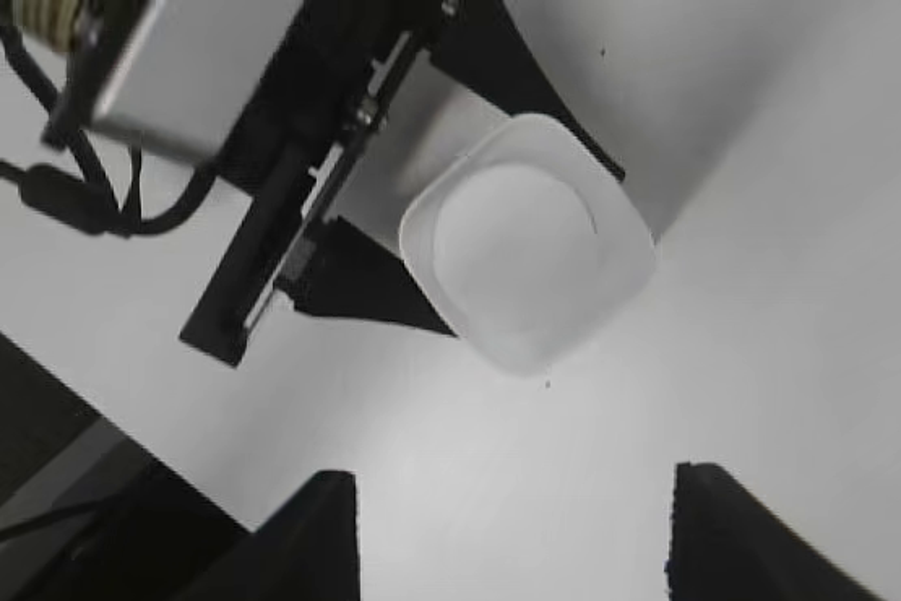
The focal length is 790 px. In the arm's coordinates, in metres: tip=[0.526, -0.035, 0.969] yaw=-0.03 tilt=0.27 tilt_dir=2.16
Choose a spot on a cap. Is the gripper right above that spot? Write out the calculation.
Cap: at (523, 228)
Spot straight below the gripper: (582, 327)
Gap right in the image ≈ -0.008 m
Gap up in the image ≈ 0.043 m
Image right, in the arm's axes = (cos(yaw), sin(yaw)) = (cos(-0.03), sin(-0.03)) = (1.000, -0.030)
Image up, in the arm's axes = (-sin(yaw), cos(yaw)) = (0.030, 1.000)
Move = gap right * image right + gap up * image up = -0.008 * (1.000, -0.030) + 0.043 * (0.030, 1.000) = (-0.007, 0.043) m
New position = tip + move = (0.526, -0.035) + (-0.007, 0.043) = (0.519, 0.008) m
Distance to move = sqrt((-0.007)^2 + 0.043^2) = 0.044 m
Lined up (within 0.02 m)? 0.044 >= 0.02, so no
